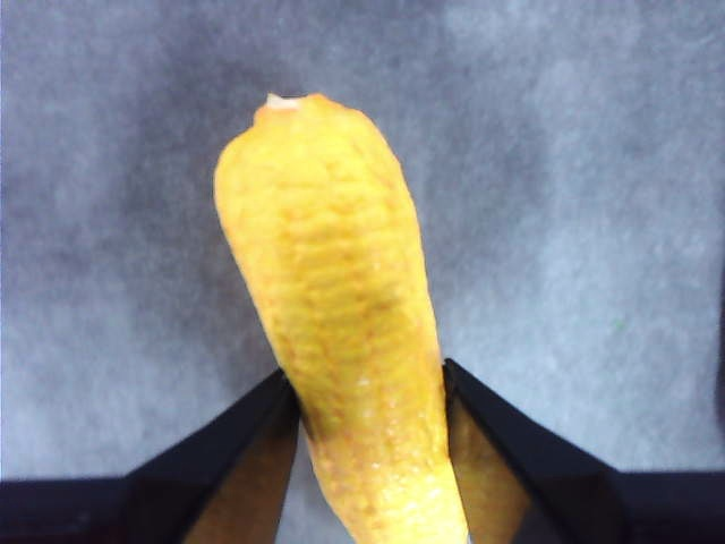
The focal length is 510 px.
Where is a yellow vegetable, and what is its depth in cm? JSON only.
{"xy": [315, 209], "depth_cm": 10.8}
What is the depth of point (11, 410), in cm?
14.7
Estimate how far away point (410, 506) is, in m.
0.127
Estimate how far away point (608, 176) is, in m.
0.155
